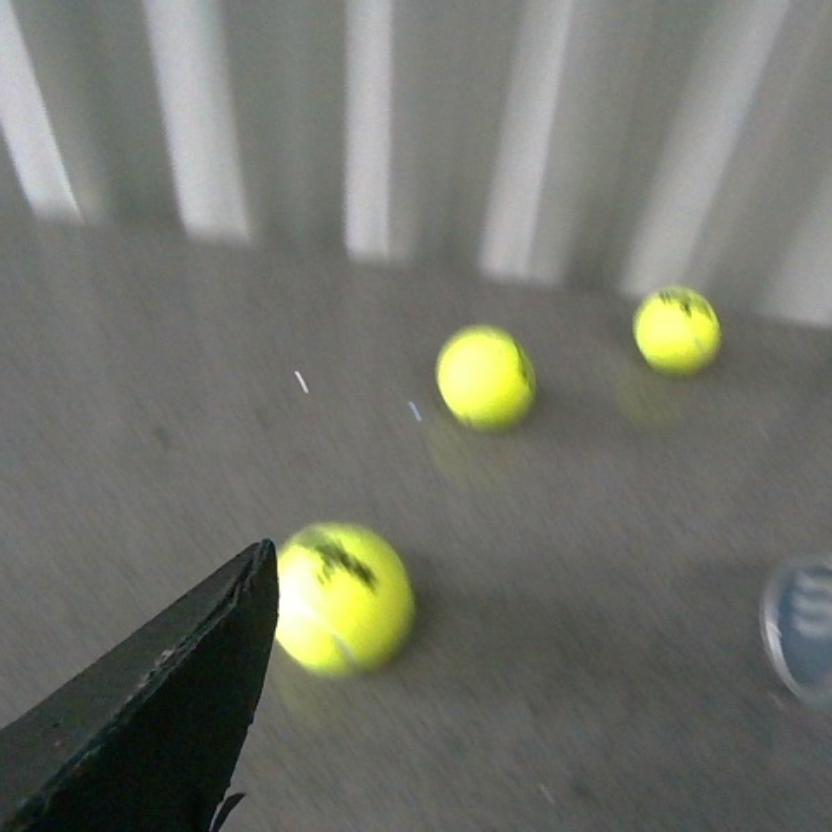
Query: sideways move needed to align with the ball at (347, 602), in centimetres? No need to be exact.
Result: Left by 7cm.
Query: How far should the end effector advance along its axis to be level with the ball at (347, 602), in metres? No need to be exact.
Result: 0.15m.
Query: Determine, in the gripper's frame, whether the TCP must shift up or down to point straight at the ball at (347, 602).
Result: Down.
